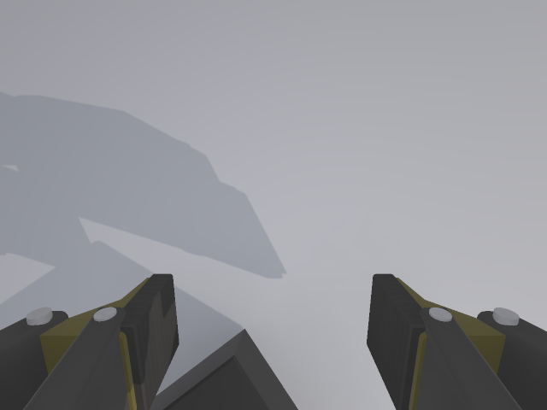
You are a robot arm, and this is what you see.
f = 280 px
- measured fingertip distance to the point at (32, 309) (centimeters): 10.0
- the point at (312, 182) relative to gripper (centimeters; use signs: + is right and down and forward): [+1.7, -3.4, +4.3]
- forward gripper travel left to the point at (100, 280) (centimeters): 2.5
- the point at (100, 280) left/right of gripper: left
